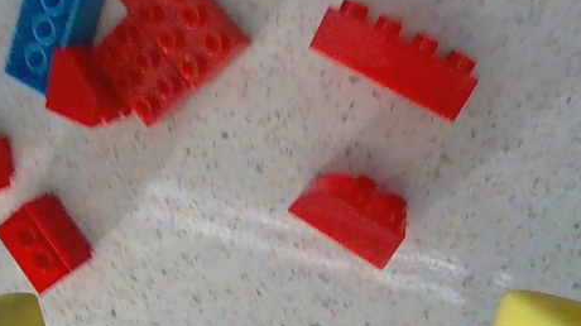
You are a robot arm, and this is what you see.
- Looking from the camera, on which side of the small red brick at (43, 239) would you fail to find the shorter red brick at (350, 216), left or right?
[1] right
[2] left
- 2
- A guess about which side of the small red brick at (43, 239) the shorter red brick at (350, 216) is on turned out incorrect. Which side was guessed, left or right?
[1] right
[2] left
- 2
